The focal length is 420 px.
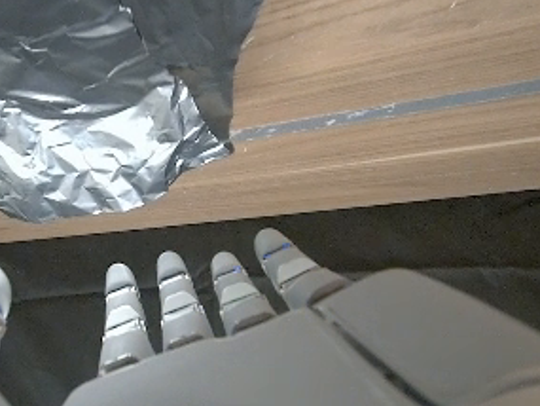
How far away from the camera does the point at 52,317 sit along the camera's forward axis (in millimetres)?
535

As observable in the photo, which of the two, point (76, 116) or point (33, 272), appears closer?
point (76, 116)

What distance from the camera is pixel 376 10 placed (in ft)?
0.693

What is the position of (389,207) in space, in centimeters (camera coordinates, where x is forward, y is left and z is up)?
(58.5, -13.1, -0.7)

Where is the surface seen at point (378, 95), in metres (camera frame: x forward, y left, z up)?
(0.290, -0.057, 0.057)

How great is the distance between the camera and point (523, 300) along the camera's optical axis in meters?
0.558

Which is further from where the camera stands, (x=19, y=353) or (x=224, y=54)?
(x=19, y=353)

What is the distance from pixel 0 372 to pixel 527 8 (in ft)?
2.114

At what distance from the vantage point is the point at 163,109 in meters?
0.234

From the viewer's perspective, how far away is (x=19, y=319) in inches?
21.18

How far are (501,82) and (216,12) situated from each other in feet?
0.610

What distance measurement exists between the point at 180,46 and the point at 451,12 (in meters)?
0.117

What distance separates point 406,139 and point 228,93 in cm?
17.1

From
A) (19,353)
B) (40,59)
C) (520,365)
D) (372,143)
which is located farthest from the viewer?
(19,353)

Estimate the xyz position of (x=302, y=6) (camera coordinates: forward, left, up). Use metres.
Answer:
(0.197, -0.010, 0.075)

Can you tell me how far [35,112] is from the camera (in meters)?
0.218

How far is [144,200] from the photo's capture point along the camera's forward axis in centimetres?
28.7

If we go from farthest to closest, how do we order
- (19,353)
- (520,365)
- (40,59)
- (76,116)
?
(19,353) → (76,116) → (40,59) → (520,365)

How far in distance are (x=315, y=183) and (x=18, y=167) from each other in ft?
0.949

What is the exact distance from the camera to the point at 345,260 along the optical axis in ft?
1.851

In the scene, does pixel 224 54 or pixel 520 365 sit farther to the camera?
pixel 224 54

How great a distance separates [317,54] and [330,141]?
0.123 m

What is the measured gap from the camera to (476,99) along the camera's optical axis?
319 mm
